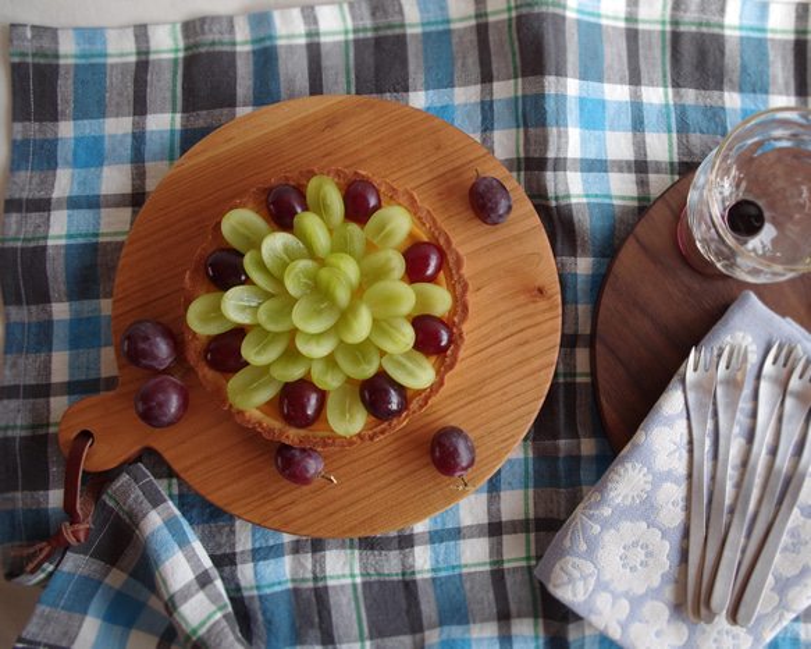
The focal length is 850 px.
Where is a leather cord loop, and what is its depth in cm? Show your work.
Location: (70, 506)
Endpoints: (32, 573), (92, 433)
Size in pixels = √((92 − 32)² + (573 − 433)²) = 152 px
Actual size ≈ 8.5 cm
Depth = focal length × actual size / size in pixels = 850 × 8.5 / 152 = 47.5 cm
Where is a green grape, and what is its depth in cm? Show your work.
Location: (252, 387)
Endpoints: (228, 396), (276, 379)
Size in pixels = √((276 − 228)² + (396 − 379)²) = 51 px
Actual size ≈ 2.6 cm
Depth = focal length × actual size / size in pixels = 850 × 2.6 / 51 = 43.3 cm
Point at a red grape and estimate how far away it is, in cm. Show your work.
Location: (149, 344)
Endpoints: (121, 334), (175, 354)
Size in pixels = √((175 − 121)² + (354 − 334)²) = 58 px
Actual size ≈ 3.1 cm
Depth = focal length × actual size / size in pixels = 850 × 3.1 / 58 = 45.4 cm
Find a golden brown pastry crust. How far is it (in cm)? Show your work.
Location: (270, 411)
Endpoints: (217, 403), (443, 230)
Size in pixels = √((443 − 217)² + (403 − 230)²) = 285 px
Actual size ≈ 15.3 cm
Depth = focal length × actual size / size in pixels = 850 × 15.3 / 285 = 45.6 cm
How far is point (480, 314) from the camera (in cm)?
48.1
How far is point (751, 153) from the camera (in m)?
0.492
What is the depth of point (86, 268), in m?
0.536
